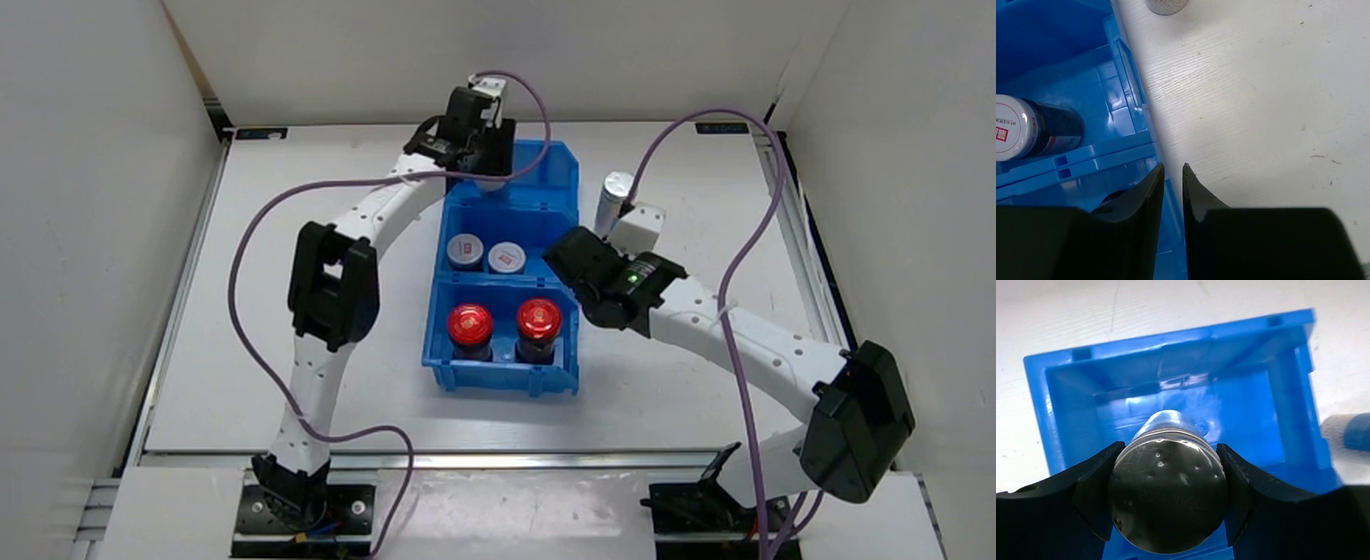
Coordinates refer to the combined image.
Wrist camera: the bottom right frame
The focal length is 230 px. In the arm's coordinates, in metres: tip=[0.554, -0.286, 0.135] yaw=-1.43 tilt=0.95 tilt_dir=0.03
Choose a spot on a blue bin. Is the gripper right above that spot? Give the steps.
Blue bin: pixel (1171, 335)
Where the gripper would land: (1170, 447)
Offset right in the picture: about 0.001 m
Offset up in the picture: about 0.076 m
Picture right, in the arm's axes = (cos(yaw), sin(yaw)) = (cos(-1.43), sin(-1.43)) = (0.140, -0.990)
Picture up, in the arm's axes = (-sin(yaw), cos(yaw)) = (0.990, 0.140)
Move = offset right * picture right + offset up * picture up = 0.001 * (0.140, -0.990) + 0.076 * (0.990, 0.140) = (0.075, 0.010) m
Target = tip + move = (0.554, -0.286) + (0.075, 0.010) = (0.629, -0.276) m
Length of the move = sqrt(0.075^2 + 0.010^2) = 0.076 m
Lined up (within 0.02 m)? 0.076 >= 0.02, so no
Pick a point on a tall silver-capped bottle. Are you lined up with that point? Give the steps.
Tall silver-capped bottle: pixel (1167, 497)
Where the gripper would land: (1170, 447)
Offset right in the picture: about -0.007 m
Offset up in the picture: about -0.019 m
Picture right, in the arm's axes = (cos(yaw), sin(yaw)) = (cos(-1.43), sin(-1.43)) = (0.140, -0.990)
Picture up, in the arm's axes = (-sin(yaw), cos(yaw)) = (0.990, 0.140)
Move = offset right * picture right + offset up * picture up = -0.007 * (0.140, -0.990) + (-0.019) * (0.990, 0.140) = (-0.020, 0.004) m
Target = tip + move = (0.554, -0.286) + (-0.020, 0.004) = (0.534, -0.282) m
Length of the move = sqrt((-0.020)^2 + 0.004^2) = 0.02040 m
Lined up (within 0.02 m)? 0.02040 >= 0.02, so no
